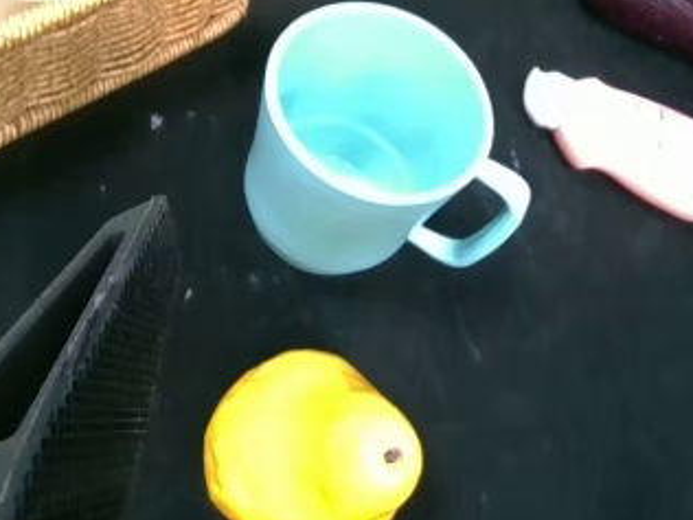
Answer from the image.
[request] Is the separation between the spot at pixel column 430, row 371 and the camera under 6 in? Return a boolean.
[reply] false
[request] Is the spot at pixel column 286, row 167 nearer the camera than the spot at pixel column 108, row 213, or is it the reverse?
[reply] the spot at pixel column 286, row 167
[request] How far back from the lens is the spot at pixel column 562, row 47?
[reply] approx. 15.8 in
[request] Which is nearer to the camera, would you say: the spot at pixel column 18, row 60 or the spot at pixel column 248, row 69?
[reply] the spot at pixel column 18, row 60
